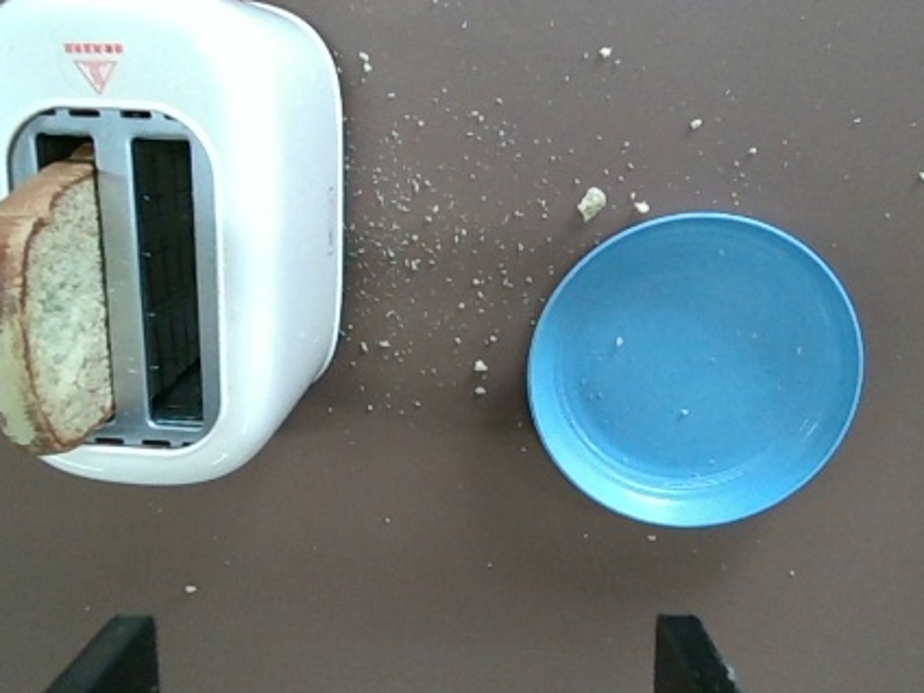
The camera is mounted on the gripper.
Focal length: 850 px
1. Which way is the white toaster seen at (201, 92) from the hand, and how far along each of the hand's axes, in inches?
left by 3.7 inches, up by 5.3 inches and forward by 7.2 inches
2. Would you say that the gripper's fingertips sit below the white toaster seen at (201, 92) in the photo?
yes
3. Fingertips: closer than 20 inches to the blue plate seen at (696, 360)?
yes
